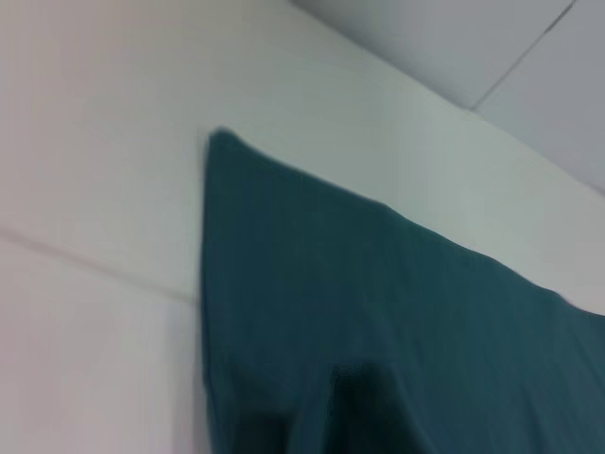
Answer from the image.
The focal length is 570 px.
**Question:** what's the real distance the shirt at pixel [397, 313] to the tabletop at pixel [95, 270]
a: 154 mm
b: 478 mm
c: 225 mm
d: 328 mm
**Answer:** c

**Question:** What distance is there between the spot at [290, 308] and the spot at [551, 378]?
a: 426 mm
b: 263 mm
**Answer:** b

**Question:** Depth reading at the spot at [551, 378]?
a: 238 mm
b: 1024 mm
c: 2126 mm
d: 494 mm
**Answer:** d

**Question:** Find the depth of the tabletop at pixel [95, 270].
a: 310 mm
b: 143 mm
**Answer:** a

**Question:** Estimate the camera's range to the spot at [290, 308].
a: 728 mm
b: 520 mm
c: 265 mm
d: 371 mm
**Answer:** d

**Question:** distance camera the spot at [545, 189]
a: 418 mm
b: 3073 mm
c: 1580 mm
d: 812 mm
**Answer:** d

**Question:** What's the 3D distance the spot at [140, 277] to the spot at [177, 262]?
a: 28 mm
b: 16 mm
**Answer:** a

